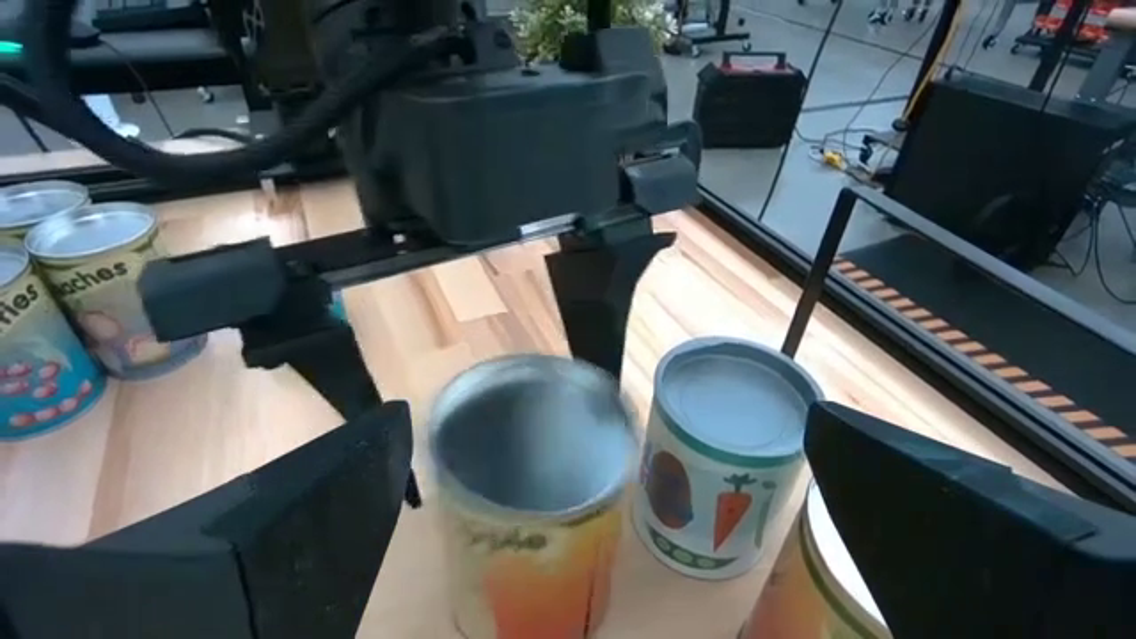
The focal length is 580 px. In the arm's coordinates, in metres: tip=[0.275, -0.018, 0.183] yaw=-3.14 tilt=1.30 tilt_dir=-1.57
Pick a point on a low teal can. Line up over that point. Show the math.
Low teal can: pixel (54, 382)
Spot straight below the gripper: below the image
Error right in the image ~ -0.314 m
Error up in the image ~ 0.175 m
Image right, in the arm's axes = (cos(yaw), sin(yaw)) = (cos(-3.14), sin(-3.14)) = (-1.000, -0.002)
Image up, in the arm's axes = (-sin(yaw), cos(yaw)) = (0.002, -1.000)
Move = error right * image right + error up * image up = -0.314 * (-1.000, -0.002) + 0.175 * (0.002, -1.000) = (0.314, -0.174) m
Target = tip + move = (0.275, -0.018) + (0.314, -0.174) = (0.589, -0.192) m
Distance to move = sqrt(0.314**2 + (-0.174)**2) = 0.359 m
Lined up to begin with (within 0.02 m)? 0.359 >= 0.02, so no
